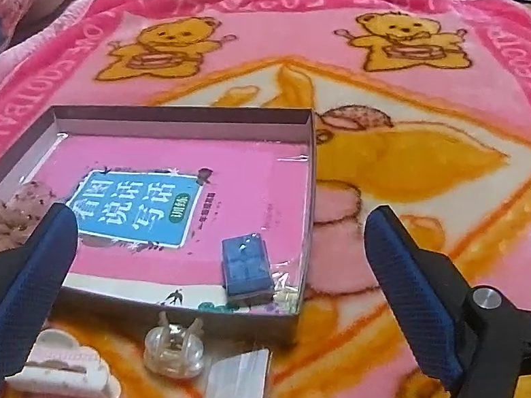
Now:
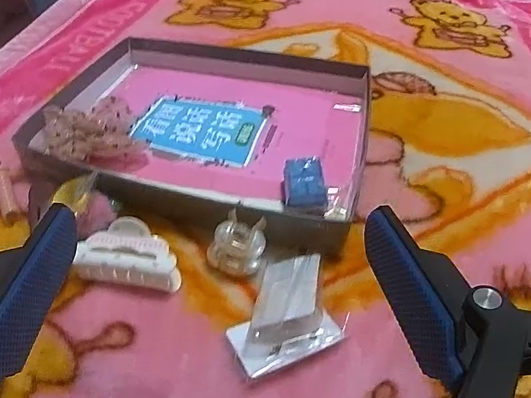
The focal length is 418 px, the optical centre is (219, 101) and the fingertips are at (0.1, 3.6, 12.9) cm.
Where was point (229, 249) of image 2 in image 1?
[162, 358]
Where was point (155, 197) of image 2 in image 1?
[83, 299]
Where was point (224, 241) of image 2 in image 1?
[155, 349]
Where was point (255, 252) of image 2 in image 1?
[192, 358]
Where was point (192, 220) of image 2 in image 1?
[126, 318]
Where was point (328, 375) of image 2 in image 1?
out of view
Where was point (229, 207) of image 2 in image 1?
[158, 309]
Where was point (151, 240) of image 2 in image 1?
[80, 352]
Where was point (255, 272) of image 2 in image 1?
[199, 373]
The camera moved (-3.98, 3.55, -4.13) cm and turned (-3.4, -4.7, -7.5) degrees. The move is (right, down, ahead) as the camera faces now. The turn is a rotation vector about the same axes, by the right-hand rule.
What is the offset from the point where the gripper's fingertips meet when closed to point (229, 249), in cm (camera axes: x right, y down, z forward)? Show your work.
Same point in image 1: (162, 358)
Lens distortion: too large to triangulate
Depth by eye ~ 26.1 cm
Right of the camera ~ 0.7 cm
Down from the camera ~ 9.7 cm
Offset = (right, down, depth) - fingertips = (0.7, 9.7, 26.1) - (0.1, 3.6, 12.9) = (0.6, 6.1, 13.2) cm
Would closing now pinch that exact spot? no
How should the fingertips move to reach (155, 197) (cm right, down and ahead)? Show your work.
Same point in image 1: (83, 299)
Lens distortion: too large to triangulate
Depth by eye ~ 30.5 cm
Right of the camera ~ -4.8 cm
Down from the camera ~ 7.2 cm
Offset = (right, down, depth) - fingertips = (-4.8, 7.2, 30.5) - (0.1, 3.6, 12.9) = (-4.9, 3.6, 17.6) cm
Would closing now pinch that exact spot? no
